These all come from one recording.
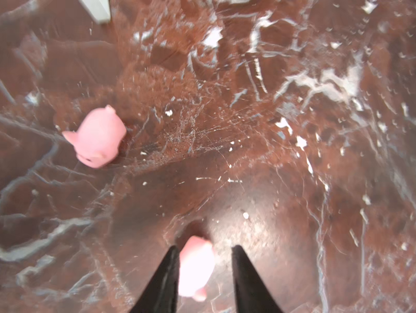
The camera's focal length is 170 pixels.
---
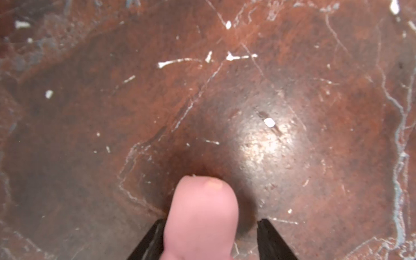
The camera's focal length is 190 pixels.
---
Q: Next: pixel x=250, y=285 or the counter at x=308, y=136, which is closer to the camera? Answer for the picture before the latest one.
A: Pixel x=250, y=285.
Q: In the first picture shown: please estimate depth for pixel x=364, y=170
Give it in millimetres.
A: 171mm.
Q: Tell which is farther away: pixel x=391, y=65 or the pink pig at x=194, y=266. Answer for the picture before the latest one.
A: Pixel x=391, y=65.
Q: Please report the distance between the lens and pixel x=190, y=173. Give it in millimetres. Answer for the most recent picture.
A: 95mm.
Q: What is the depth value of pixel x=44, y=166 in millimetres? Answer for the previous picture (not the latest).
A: 157mm.
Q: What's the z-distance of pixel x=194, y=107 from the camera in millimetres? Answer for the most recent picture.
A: 87mm.
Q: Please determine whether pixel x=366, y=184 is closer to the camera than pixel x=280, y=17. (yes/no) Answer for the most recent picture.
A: No.
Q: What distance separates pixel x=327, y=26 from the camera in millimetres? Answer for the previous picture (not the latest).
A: 171mm.
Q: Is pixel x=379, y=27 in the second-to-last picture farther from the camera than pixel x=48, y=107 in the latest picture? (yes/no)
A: Yes.
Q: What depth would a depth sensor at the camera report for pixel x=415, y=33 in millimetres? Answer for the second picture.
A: 85mm.
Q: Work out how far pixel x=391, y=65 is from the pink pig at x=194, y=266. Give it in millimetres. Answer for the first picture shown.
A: 253mm.
